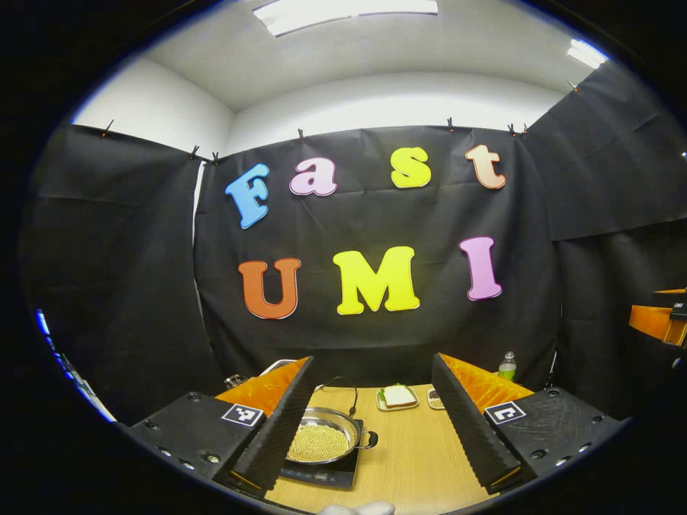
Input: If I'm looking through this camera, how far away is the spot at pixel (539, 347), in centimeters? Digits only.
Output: 65.4
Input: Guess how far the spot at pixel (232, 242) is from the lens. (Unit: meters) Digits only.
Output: 0.990
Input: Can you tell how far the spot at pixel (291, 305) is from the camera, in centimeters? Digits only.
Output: 92.8
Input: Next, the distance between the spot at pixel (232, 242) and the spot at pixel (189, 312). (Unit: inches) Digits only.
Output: 17.1
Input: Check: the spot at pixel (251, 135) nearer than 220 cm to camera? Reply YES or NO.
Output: YES
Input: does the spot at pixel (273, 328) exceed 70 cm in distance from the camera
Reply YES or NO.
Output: YES
